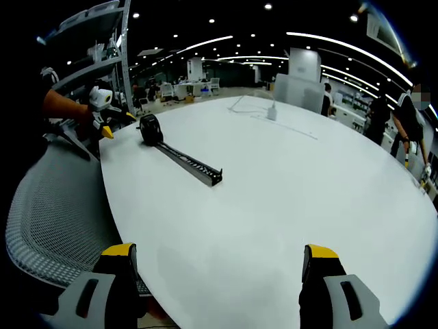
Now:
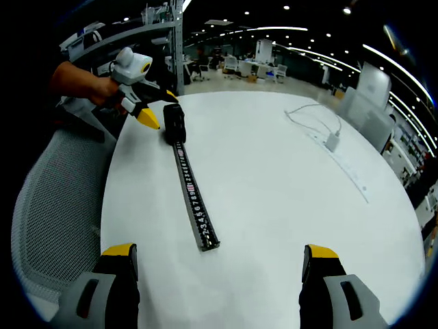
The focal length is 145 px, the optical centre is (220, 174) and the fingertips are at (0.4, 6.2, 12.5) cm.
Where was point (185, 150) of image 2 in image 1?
[167, 144]
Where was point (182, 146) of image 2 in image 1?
[163, 142]
